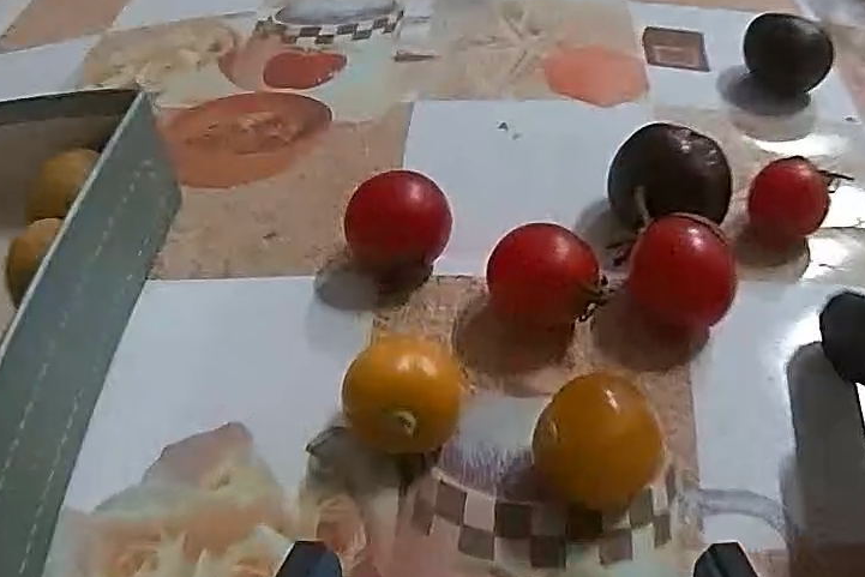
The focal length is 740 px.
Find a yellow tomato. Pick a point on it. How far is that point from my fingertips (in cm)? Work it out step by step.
Where the fingertips would meet: pixel (512, 558), depth ≈ 13.1 cm
Yellow tomato: pixel (402, 386), depth ≈ 12.4 cm
Ahead = object depth - fingertip depth = 12.4 - 13.1 = -0.7 cm
Right of the fingertips ≈ -1.9 cm
Down from the fingertips ≈ -3.1 cm
Straight-line distance = √(ahead² + right² + down²) = √((-0.7)² + (-1.9)² + (-3.1)²) = 3.7 cm
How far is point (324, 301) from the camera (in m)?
0.157
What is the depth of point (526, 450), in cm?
13.8
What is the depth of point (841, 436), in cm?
13.9
